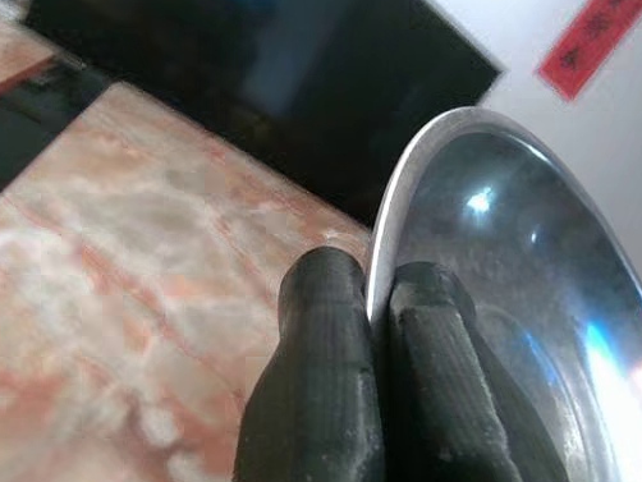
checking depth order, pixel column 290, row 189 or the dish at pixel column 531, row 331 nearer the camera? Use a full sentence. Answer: Comparing pixel column 290, row 189 and the dish at pixel column 531, row 331, the smaller distance from the camera belongs to the dish at pixel column 531, row 331.
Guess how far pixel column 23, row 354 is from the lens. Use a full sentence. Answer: The estimated depth of pixel column 23, row 354 from the camera is 10.5 inches.
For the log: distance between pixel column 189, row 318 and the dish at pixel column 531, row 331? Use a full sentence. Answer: As the crow flies, pixel column 189, row 318 to the dish at pixel column 531, row 331 is 10.4 inches.
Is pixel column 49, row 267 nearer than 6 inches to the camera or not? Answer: No.
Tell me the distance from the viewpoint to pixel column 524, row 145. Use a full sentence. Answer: The z-distance from the camera to pixel column 524, row 145 is 6.7 inches.
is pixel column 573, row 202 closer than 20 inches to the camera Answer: Yes.
